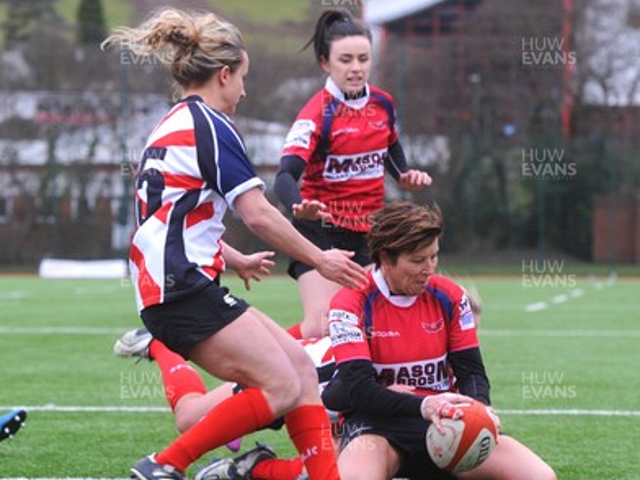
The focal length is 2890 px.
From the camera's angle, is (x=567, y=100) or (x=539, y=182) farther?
(x=567, y=100)

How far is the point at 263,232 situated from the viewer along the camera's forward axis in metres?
9.36

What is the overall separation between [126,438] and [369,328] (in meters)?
3.68

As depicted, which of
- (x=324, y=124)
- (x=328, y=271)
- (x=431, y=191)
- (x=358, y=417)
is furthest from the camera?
(x=431, y=191)

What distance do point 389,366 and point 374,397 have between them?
0.34 metres

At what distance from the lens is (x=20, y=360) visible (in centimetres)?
2301

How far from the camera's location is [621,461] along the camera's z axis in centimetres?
1305

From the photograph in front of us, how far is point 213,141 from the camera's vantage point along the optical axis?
9.45 meters

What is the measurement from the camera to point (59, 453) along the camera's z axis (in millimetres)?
13433

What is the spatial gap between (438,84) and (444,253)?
7.83m

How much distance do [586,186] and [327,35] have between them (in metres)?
48.4

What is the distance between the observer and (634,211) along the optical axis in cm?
6267

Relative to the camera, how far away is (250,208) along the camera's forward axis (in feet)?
30.7

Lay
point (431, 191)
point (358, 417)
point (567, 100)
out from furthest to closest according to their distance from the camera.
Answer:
point (567, 100), point (431, 191), point (358, 417)

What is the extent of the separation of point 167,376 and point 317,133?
2092 millimetres

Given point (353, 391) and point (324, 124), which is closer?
point (353, 391)

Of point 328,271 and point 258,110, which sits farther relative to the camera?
point 258,110

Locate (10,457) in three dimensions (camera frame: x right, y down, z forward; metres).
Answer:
(-1.40, 0.99, 13.15)

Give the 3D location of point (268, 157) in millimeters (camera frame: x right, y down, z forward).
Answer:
(-1096, -1757, 61724)

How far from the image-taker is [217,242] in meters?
9.83

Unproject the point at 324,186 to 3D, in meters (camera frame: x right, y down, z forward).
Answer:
(0.02, -0.27, 14.55)

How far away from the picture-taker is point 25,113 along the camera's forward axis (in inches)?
2455

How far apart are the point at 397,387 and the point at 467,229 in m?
50.6
